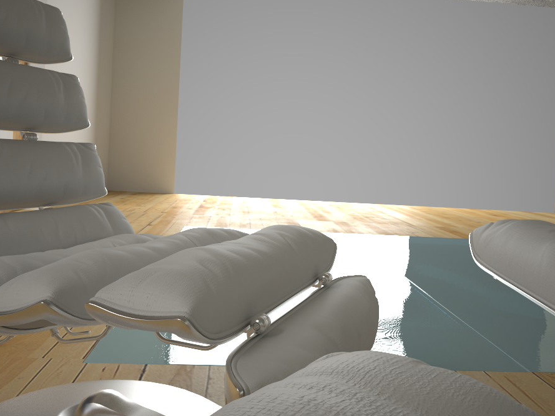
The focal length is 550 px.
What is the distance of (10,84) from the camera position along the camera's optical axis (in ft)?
3.36

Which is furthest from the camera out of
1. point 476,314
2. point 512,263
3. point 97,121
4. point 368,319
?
point 97,121

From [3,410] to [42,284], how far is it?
0.49 meters

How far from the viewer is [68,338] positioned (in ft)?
4.91

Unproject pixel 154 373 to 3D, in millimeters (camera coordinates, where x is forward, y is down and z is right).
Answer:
(1295, 379, -281)

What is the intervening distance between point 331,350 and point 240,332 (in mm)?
127

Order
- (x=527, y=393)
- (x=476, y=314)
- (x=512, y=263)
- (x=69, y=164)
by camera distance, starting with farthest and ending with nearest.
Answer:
(x=476, y=314)
(x=527, y=393)
(x=69, y=164)
(x=512, y=263)

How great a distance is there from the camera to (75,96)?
3.87ft

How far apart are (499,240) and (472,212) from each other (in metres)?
5.53

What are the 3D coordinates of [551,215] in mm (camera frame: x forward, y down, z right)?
(6276, 87, 3144)

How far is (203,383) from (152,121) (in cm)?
529

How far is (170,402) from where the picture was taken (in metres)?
1.03

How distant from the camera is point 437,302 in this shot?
2.08 meters

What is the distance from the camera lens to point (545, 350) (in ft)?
5.23

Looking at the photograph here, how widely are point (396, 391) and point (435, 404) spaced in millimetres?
15

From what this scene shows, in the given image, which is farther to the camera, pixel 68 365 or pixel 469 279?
pixel 469 279

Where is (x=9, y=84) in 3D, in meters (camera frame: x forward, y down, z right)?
(1.02, -0.23, -0.49)

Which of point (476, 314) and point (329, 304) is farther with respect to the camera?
point (476, 314)

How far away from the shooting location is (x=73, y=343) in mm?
1458

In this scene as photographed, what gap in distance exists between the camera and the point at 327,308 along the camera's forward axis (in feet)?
2.66

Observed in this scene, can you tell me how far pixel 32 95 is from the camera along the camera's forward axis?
1.07m

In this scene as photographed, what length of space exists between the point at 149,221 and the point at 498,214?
3.97 m

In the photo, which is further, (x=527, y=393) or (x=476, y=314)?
(x=476, y=314)
